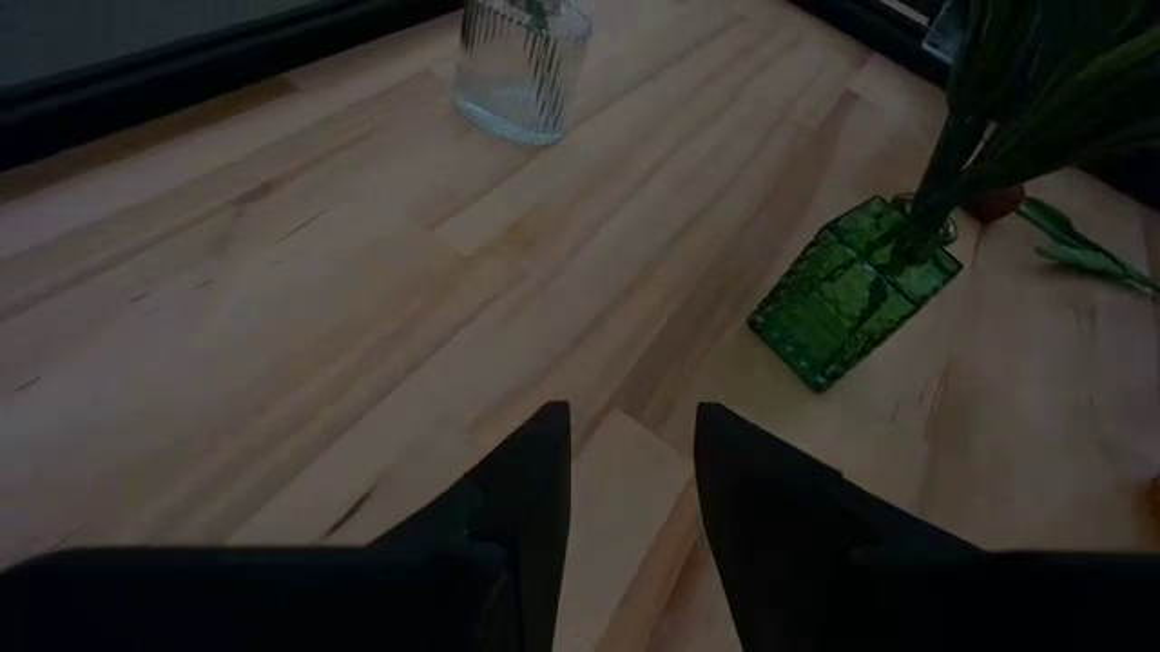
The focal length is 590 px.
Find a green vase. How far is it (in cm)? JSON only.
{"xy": [847, 296], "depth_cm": 25.9}
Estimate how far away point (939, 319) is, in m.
0.351
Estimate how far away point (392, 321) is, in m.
0.245
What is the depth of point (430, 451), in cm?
21.7
